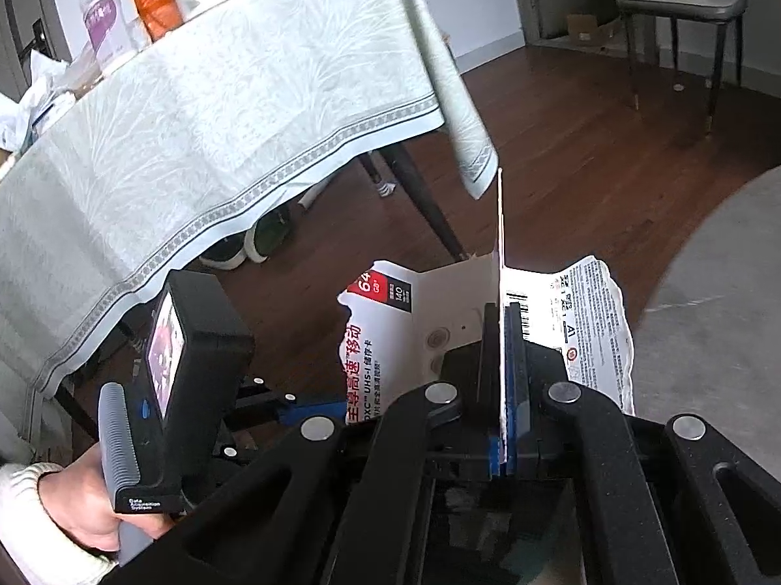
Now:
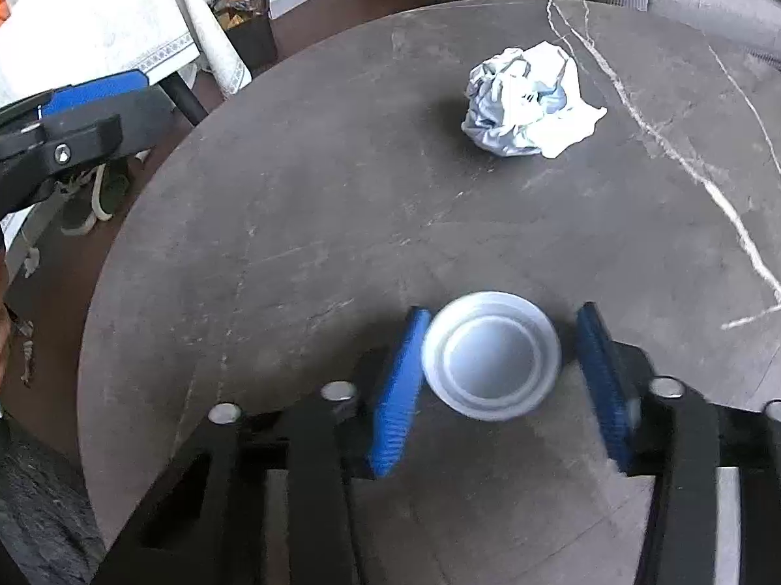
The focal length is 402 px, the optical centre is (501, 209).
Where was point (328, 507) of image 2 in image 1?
on the gripper
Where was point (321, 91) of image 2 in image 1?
out of view
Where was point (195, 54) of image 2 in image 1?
[439, 121]
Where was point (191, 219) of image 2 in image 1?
[762, 427]
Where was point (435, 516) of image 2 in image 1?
out of view
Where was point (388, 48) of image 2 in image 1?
out of view
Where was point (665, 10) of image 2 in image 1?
out of view
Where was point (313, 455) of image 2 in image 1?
on the gripper
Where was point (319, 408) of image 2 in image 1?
on the gripper
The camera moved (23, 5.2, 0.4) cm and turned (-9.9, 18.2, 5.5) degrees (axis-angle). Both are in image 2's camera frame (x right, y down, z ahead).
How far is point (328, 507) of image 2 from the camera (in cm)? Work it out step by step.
Same point in image 1: it moves with the camera, so can't triangulate
Depth ≈ 4.5 cm
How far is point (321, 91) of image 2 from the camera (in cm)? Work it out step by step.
Same point in image 1: out of view, so can't triangulate
Depth ≈ 22.3 cm
